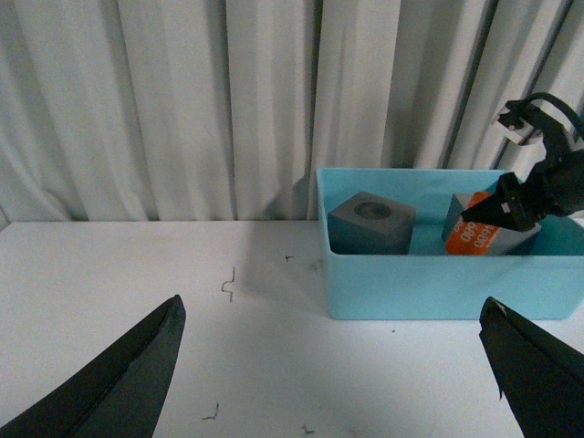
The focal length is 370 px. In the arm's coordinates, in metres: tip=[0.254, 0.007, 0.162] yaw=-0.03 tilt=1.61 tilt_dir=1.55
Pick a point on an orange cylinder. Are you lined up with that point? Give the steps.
Orange cylinder: at (477, 236)
Where the gripper would land if it went straight down: below the image
Offset right in the image ≈ 0.230 m
Offset up in the image ≈ 0.317 m
Image right, in the arm's axes = (cos(yaw), sin(yaw)) = (cos(-0.03), sin(-0.03)) = (1.000, -0.030)
Image up, in the arm's axes = (-sin(yaw), cos(yaw)) = (0.030, 1.000)
Move = offset right × image right + offset up × image up = 0.230 × (1.000, -0.030) + 0.317 × (0.030, 1.000) = (0.240, 0.310) m
Goal = tip + move = (0.254, 0.007) + (0.240, 0.310) = (0.494, 0.317) m
Length of the move = √(0.240² + 0.310²) = 0.392 m
Lined up (within 0.02 m)? 0.392 ≥ 0.02, so no
